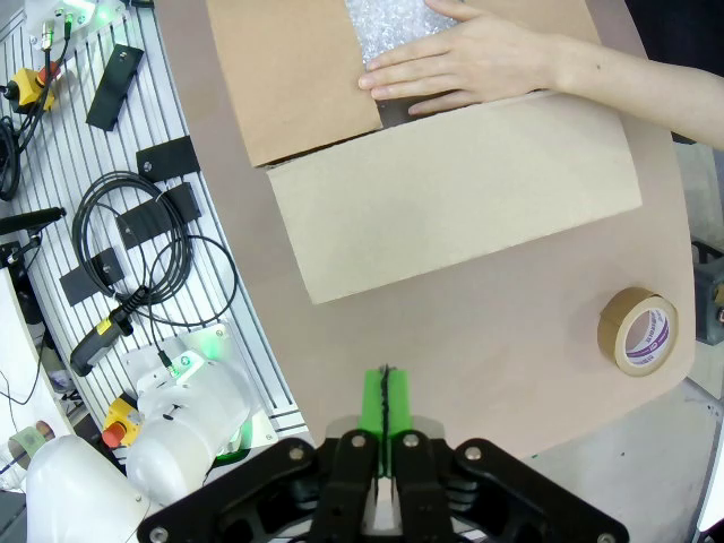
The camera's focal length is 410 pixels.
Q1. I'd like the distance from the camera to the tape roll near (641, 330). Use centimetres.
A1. approx. 43.7 cm

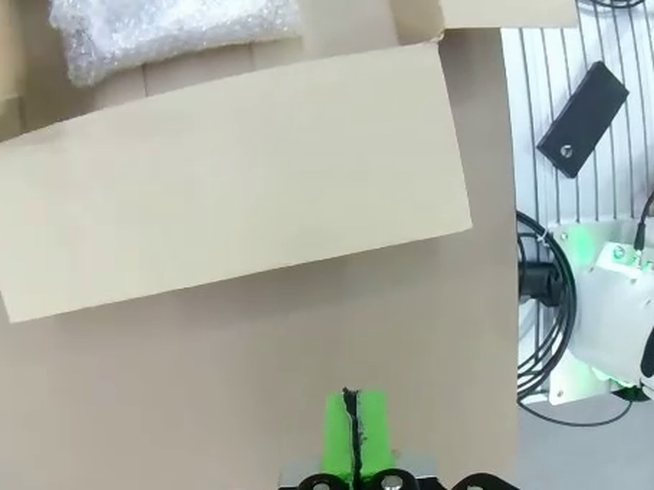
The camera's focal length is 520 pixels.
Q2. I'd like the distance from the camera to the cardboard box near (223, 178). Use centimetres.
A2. approx. 32.2 cm

